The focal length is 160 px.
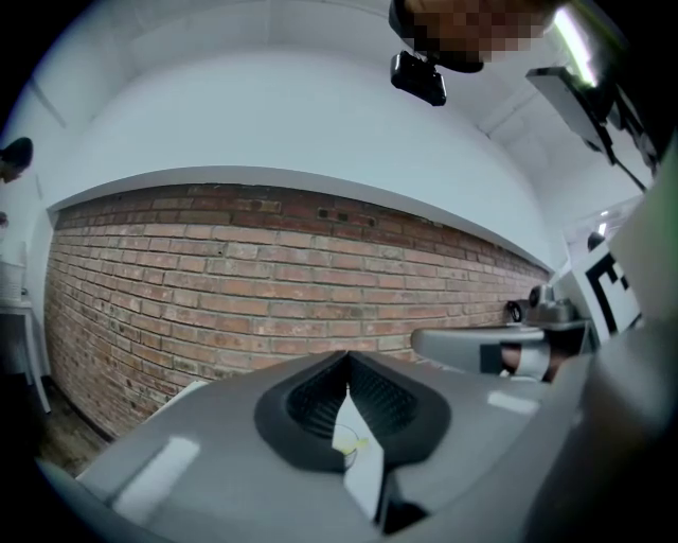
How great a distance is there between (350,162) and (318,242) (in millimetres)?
286

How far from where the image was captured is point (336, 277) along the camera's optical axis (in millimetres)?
529

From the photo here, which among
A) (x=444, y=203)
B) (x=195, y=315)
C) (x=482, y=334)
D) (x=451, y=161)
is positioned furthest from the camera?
(x=451, y=161)

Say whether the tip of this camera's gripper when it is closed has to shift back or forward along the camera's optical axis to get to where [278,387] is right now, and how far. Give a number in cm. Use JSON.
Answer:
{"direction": "back", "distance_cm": 5.8}

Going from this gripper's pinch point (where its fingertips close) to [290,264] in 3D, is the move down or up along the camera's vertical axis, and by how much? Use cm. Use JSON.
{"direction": "up", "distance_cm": 7.2}

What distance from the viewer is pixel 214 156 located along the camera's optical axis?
1.163ft

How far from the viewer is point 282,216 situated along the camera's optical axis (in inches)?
20.45

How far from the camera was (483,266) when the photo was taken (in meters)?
0.75

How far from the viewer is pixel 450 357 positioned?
95 mm

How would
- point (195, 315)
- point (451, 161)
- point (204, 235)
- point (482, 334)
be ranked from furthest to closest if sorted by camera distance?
point (451, 161)
point (204, 235)
point (195, 315)
point (482, 334)

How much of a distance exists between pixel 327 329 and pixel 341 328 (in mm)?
45

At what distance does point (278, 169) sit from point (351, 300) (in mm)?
469

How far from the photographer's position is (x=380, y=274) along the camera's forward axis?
572 millimetres

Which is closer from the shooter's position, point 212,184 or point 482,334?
point 482,334

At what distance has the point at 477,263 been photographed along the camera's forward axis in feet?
2.42

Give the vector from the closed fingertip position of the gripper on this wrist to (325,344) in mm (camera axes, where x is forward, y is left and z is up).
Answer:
(370, 57, -181)

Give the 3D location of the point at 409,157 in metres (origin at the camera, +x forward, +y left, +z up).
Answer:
(0.547, -0.279, 0.464)

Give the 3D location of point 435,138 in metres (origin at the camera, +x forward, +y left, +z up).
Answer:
(0.656, -0.522, 0.731)

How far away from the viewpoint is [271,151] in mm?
402

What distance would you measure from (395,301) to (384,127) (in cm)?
74.1

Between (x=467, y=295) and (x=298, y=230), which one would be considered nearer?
(x=298, y=230)

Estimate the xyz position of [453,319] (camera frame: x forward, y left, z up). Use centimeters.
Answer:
(62.4, -51.2, -22.5)

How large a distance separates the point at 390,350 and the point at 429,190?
2.040 feet

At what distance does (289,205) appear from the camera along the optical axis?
0.53m

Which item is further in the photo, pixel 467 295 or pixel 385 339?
pixel 467 295

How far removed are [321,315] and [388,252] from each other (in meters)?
0.34

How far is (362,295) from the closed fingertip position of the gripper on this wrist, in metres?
0.44
